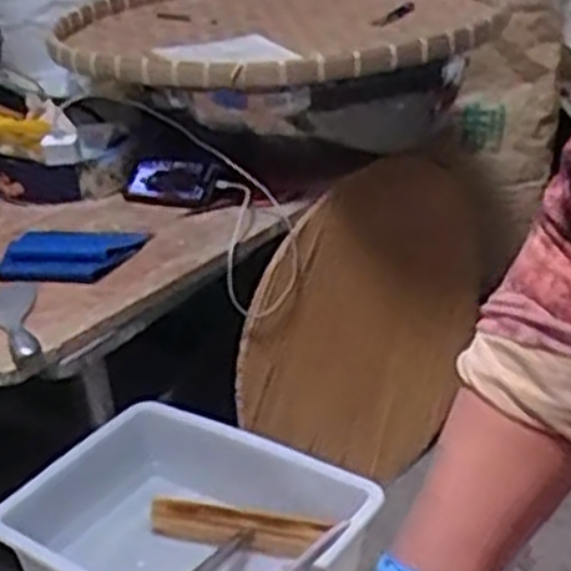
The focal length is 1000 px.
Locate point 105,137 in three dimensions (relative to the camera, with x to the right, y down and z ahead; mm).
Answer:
(-279, -229, 1532)

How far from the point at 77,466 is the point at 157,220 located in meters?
0.395

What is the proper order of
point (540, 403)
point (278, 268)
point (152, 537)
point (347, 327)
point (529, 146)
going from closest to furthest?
point (540, 403)
point (152, 537)
point (278, 268)
point (347, 327)
point (529, 146)

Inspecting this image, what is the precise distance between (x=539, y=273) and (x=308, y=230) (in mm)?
971

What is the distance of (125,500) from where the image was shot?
3.932 feet

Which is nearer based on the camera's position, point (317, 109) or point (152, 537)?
point (152, 537)

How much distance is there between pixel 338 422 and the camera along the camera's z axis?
160.2cm

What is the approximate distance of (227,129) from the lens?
155.8cm

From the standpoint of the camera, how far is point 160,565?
43.64 inches

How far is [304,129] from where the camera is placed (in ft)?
4.886

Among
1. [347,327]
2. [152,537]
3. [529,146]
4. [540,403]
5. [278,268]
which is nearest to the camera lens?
[540,403]

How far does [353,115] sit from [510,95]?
717mm

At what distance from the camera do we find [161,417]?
1.234 metres

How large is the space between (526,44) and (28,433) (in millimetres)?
1222

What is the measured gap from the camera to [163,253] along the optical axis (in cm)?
131.6

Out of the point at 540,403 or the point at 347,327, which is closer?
the point at 540,403

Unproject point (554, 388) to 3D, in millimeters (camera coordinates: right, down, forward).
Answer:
(122, 47, 459)

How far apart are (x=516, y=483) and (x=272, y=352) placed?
97.1cm

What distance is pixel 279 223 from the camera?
4.578 feet

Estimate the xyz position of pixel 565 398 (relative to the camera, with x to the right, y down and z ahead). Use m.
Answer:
(0.126, 0.051, 0.458)

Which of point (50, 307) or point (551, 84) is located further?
point (551, 84)

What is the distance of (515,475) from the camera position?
1.545 ft

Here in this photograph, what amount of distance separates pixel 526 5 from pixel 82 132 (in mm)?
981
